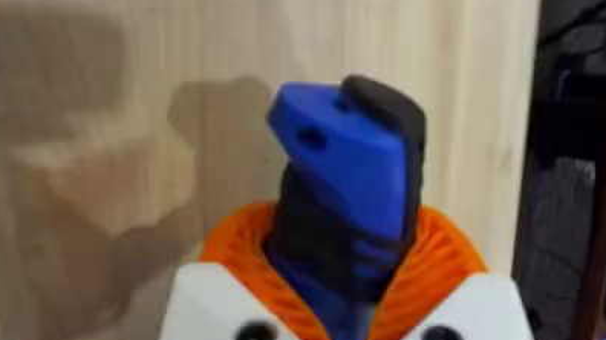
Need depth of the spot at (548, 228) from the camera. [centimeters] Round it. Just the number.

170

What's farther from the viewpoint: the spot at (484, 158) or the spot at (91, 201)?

spot at (484, 158)

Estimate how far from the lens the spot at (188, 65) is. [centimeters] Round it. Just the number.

21

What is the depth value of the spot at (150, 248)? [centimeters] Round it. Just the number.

21

